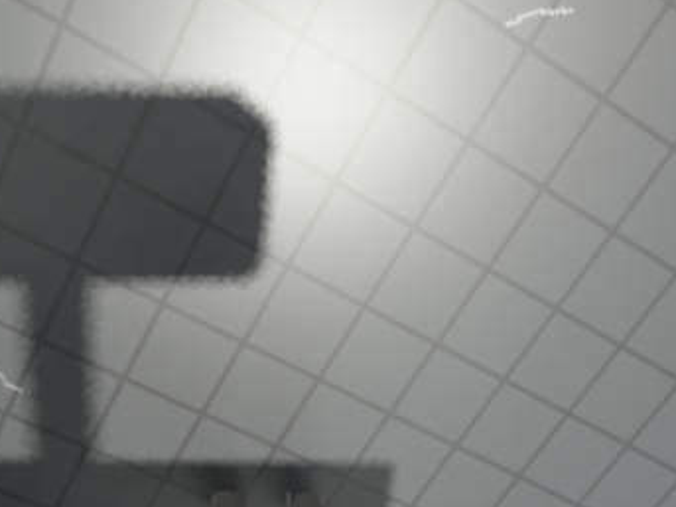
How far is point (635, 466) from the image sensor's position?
0.492 feet

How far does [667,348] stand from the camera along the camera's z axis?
0.470ft

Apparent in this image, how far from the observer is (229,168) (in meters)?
0.108

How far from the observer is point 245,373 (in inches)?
4.63
